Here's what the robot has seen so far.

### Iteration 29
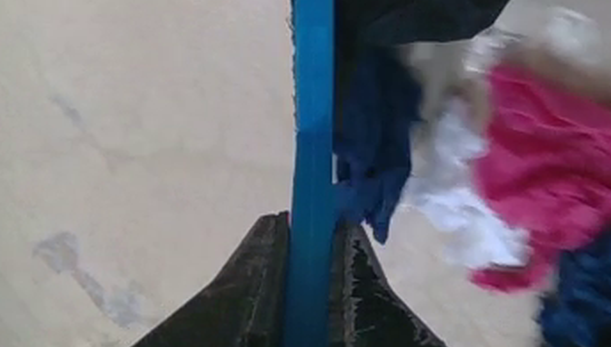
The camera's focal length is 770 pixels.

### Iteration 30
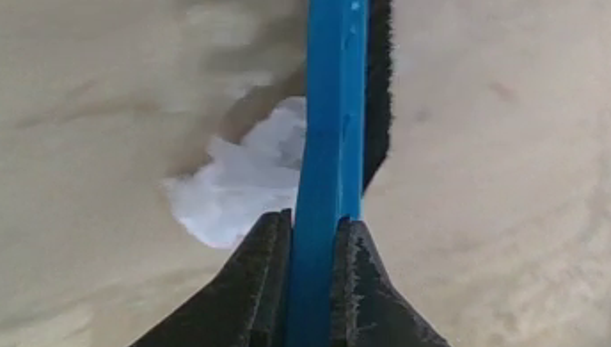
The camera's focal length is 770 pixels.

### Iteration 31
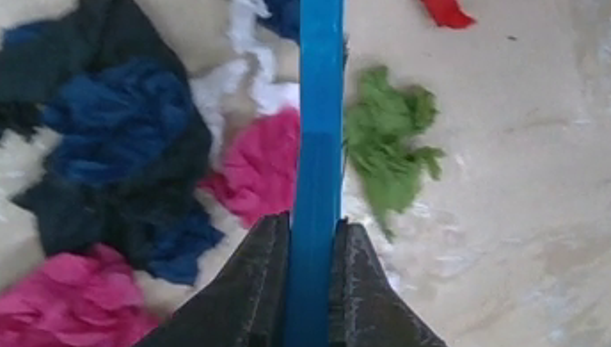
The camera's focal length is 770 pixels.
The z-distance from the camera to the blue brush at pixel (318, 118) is 16.4 centimetres.
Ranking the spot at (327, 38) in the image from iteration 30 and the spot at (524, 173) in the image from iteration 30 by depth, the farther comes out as the spot at (524, 173) in the image from iteration 30.
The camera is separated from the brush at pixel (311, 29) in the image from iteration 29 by 14.0 centimetres.
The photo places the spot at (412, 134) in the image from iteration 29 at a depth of 23.5 centimetres.
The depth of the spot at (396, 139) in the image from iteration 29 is 22.6 centimetres.
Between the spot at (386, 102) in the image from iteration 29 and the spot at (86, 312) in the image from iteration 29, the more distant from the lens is the spot at (86, 312) in the image from iteration 29.
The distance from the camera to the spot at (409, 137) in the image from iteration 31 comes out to 35.9 centimetres.
